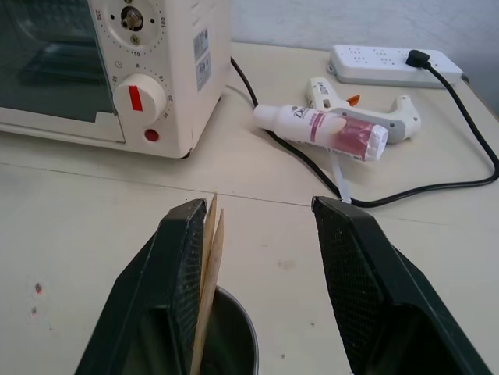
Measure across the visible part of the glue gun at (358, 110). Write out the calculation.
Physical size ≈ 13.5 cm
Endpoints: (308, 100), (420, 123)
Size in the image = √((420 − 308)² + (123 − 100)²) = 114 px
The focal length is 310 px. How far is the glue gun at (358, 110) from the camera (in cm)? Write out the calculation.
Depth = focal length × physical size / size in the image = 310 × 13.5 / 114 = 36.7 cm
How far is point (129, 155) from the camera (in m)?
0.327
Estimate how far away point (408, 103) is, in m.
0.372
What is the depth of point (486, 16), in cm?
50.5
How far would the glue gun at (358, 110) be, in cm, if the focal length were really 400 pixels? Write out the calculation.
Depth = focal length × physical size / size in the image = 400 × 13.5 / 114 = 47.4 cm
